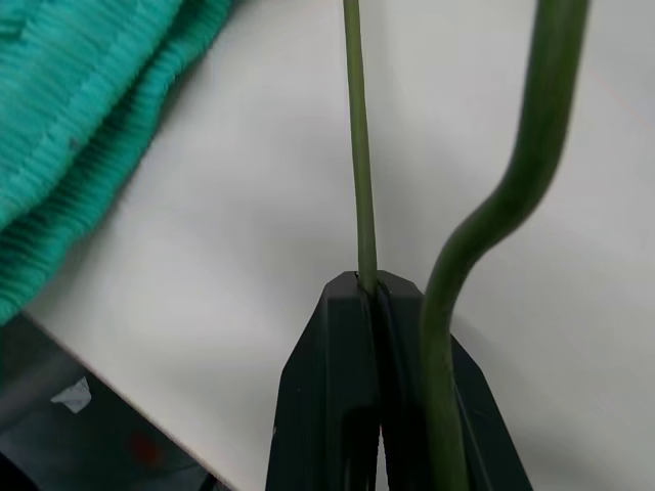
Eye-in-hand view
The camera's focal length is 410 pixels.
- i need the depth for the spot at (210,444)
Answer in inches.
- around 4.2 in
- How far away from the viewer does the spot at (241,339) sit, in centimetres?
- around 10.7 cm
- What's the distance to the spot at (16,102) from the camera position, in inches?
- around 3.4 in
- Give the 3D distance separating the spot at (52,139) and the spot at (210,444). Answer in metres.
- around 0.085 m
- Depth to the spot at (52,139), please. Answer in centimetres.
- around 9.1 cm
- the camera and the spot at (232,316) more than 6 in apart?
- no
